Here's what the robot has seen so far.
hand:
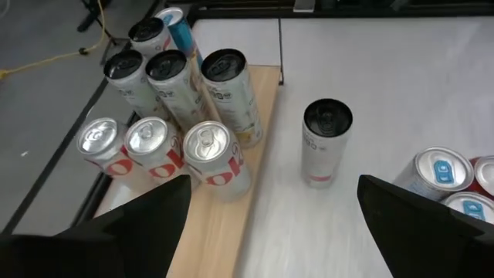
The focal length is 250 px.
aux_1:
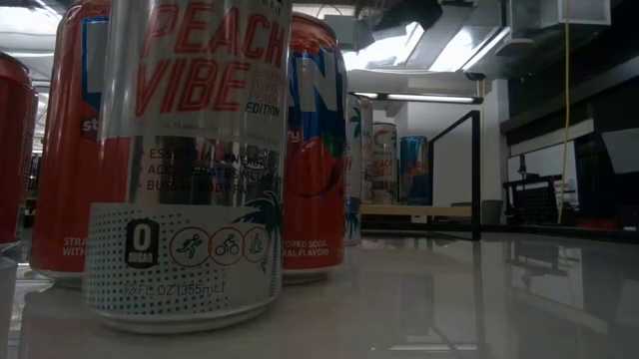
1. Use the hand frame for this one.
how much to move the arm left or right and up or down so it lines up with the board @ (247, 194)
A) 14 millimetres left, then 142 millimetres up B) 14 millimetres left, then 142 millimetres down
B)
